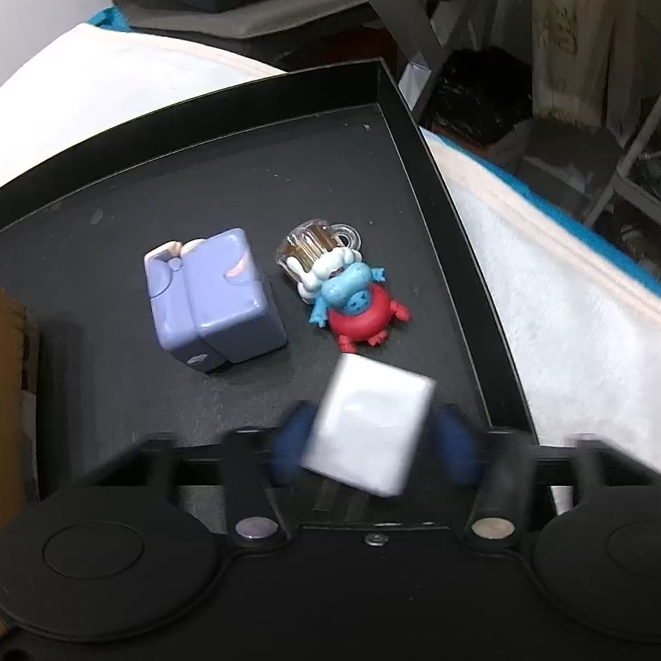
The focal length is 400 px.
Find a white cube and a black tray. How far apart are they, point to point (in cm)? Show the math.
White cube: pixel (371, 413), depth: about 12.1 cm
Black tray: pixel (270, 155), depth: about 19.6 cm
Difference in the image plane: about 12.6 cm
Depth difference = 19.6 - 12.1 = 7.5 cm
Distance = sqrt(difference in the image plane^2 + depth difference^2) = sqrt(12.6^2 + 7.5^2) = 14.7 cm
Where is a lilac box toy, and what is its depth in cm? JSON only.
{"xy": [213, 303], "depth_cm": 12.5}
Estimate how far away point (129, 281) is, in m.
0.170
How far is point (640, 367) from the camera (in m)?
0.147
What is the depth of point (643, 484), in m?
0.064
